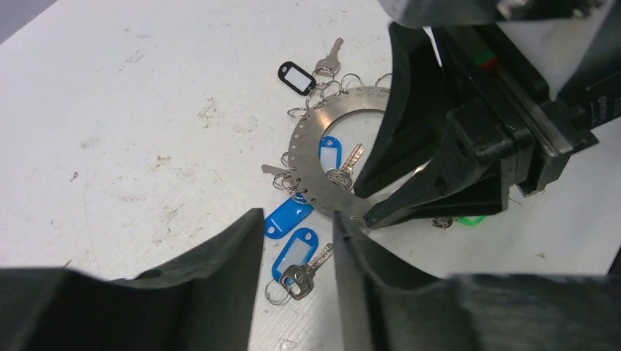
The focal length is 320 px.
Is the gap between the gripper fingertips and the blue-tagged key at pixel (300,248) larger than 20 centimeters, measured in a straight line? No
The black-tagged key at pixel (294,76) stays still: does the gripper need to go right to line up with it? No
Suppose the gripper doesn't move. Would the silver key at pixel (329,65) need to move left to come in line with it? Yes
In the direction the gripper is pointing, would moving 50 centimeters leave the fingertips short of the black-tagged key at pixel (294,76)? No
Is the blue-tagged key at pixel (300,248) located up or down from the black-tagged key at pixel (294,76), as seen in the picture? down
